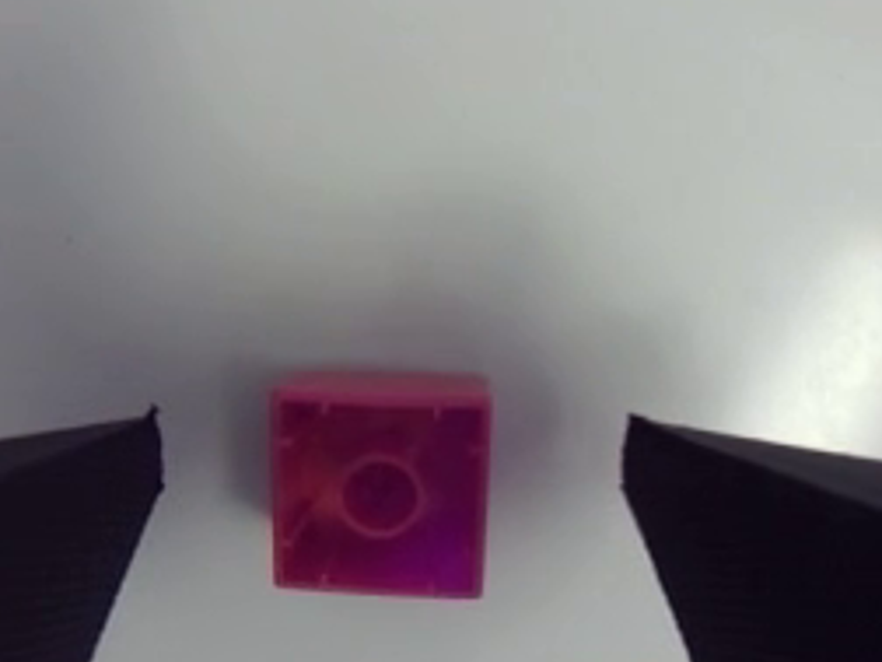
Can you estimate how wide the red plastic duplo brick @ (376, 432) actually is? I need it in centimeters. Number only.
3.1
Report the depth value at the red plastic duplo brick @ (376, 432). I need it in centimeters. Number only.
11.3
